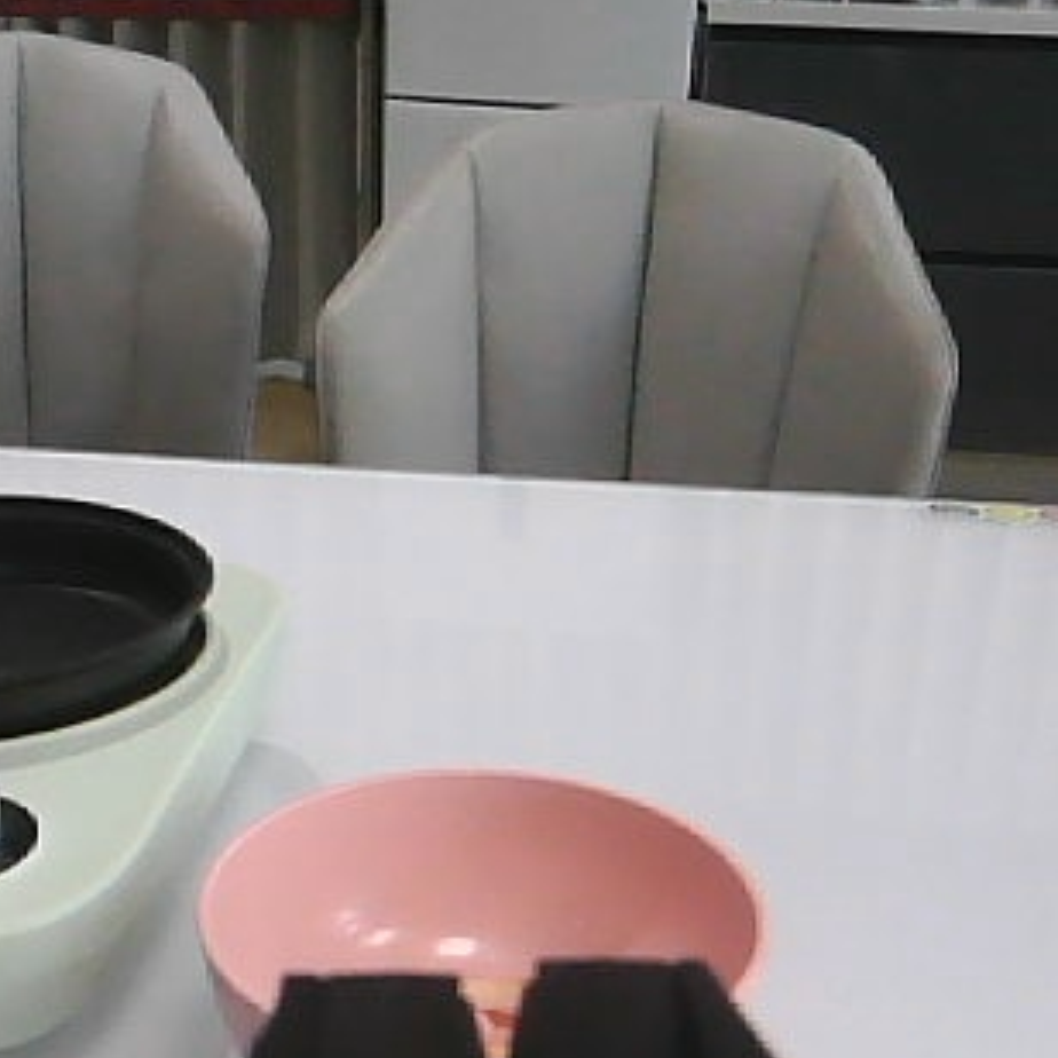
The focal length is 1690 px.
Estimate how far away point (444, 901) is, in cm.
43.8
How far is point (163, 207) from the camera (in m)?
1.719
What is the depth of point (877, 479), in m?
1.227
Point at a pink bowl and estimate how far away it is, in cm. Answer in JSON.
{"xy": [472, 877], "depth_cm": 44.0}
